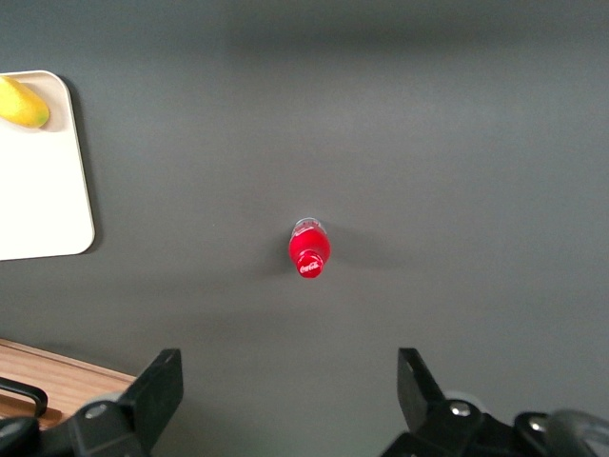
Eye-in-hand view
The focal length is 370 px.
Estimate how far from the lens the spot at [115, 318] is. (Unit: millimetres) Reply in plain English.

Relative to the camera, the spot at [115, 318] sits at a depth of 582 millimetres.

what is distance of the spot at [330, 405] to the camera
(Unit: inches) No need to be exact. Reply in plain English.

The z-distance from the camera to the spot at [330, 405] is 24 inches.

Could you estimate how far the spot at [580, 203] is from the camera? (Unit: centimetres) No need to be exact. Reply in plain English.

The z-distance from the camera to the spot at [580, 203] is 56 centimetres.

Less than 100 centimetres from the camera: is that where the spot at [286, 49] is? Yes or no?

yes

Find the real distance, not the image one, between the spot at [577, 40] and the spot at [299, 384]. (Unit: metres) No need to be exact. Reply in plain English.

The distance of the spot at [577, 40] from the spot at [299, 384] is about 0.67 metres.

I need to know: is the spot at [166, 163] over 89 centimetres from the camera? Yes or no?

no

